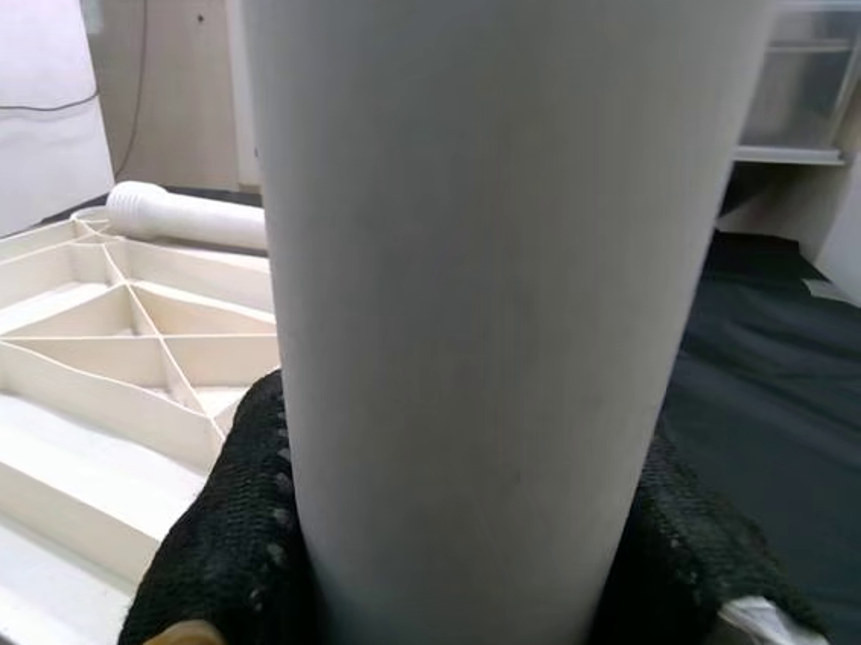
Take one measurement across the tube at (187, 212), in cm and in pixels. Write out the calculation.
Actual span ≈ 3.7 cm
Endpoints: (184, 240), (189, 196)
Apparent span = √((189 − 184)² + (240 − 196)²) = 44 px
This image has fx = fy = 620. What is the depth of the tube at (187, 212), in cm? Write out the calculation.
Depth = focal length × actual span ÷ apparent span = 620 × 3.7 ÷ 44 = 52.1 cm
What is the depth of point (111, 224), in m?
0.521
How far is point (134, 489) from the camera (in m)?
0.285
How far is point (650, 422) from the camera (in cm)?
5.4
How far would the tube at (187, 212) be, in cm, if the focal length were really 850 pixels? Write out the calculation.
Depth = focal length × actual span ÷ apparent span = 850 × 3.7 ÷ 44 = 71.5 cm
